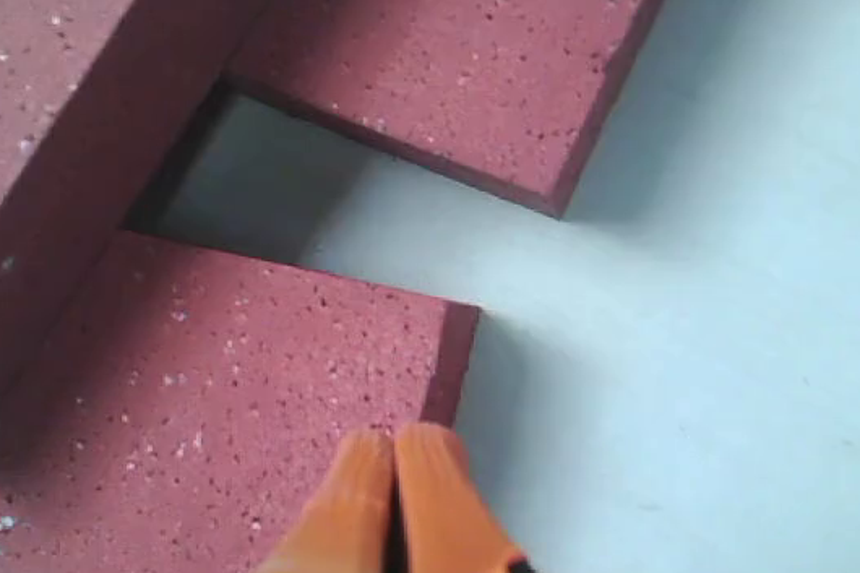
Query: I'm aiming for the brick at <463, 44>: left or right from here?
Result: Right
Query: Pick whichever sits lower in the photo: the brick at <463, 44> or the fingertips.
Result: The fingertips
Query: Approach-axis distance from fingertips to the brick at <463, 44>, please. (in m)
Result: ~0.141m
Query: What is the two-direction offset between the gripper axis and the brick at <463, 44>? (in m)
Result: Right: 0.020m; up: 0.053m
